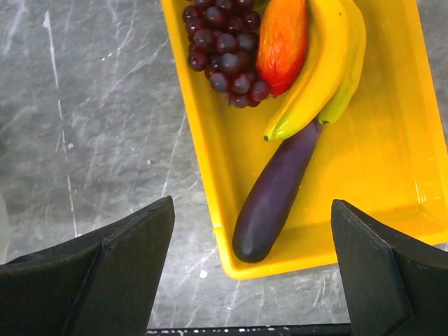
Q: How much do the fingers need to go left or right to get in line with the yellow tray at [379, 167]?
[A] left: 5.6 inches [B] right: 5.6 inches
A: B
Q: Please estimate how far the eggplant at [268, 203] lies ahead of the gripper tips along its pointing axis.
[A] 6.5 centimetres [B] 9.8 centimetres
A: B
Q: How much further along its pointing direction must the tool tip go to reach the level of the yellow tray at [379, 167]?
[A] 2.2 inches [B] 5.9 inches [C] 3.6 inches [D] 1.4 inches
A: B
